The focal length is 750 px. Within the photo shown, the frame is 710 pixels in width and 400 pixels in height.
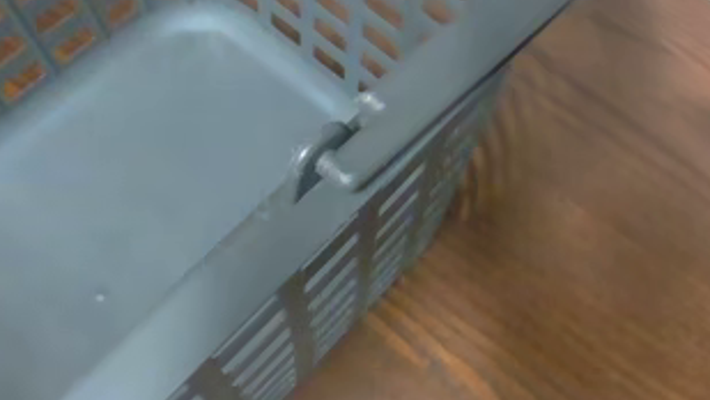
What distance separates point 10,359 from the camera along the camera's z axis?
40.9cm

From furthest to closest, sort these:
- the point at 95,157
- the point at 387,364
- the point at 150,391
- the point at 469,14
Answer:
the point at 95,157
the point at 387,364
the point at 469,14
the point at 150,391

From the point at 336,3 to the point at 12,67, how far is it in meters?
0.18

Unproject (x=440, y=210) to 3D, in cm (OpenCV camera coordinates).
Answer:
(4.3, 0.5, 36.9)

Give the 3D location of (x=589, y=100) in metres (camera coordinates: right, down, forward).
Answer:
(0.161, -0.068, 0.503)

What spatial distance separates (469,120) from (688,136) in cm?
28.0

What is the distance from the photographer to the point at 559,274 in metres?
0.45

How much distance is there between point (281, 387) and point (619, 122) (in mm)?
297

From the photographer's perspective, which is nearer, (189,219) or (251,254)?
(251,254)

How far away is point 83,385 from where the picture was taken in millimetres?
142

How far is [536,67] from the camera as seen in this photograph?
51.7cm

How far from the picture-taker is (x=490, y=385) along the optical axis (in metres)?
0.42

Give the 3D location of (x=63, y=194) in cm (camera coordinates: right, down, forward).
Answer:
(-16.4, -0.2, 44.9)

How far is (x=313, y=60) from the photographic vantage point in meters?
0.47

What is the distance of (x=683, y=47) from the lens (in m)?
0.52

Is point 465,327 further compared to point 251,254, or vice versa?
point 465,327

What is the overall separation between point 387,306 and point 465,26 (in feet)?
0.94

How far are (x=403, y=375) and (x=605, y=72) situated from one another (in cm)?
25.8

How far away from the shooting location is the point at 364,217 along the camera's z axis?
0.24 m

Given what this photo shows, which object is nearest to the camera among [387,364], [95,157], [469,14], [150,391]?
[150,391]

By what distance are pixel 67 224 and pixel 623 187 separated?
337 mm

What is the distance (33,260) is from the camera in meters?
0.43
